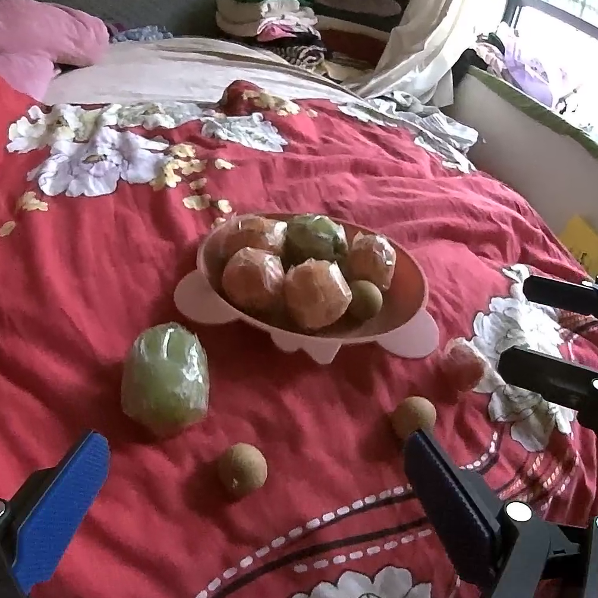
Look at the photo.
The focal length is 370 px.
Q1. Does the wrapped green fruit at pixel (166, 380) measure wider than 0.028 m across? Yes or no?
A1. yes

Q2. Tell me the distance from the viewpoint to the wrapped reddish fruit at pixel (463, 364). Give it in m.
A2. roughly 0.202 m

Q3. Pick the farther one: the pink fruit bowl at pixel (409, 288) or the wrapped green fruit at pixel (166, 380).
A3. the pink fruit bowl

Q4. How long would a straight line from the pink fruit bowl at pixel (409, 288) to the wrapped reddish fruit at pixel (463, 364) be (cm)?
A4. roughly 6.4 cm

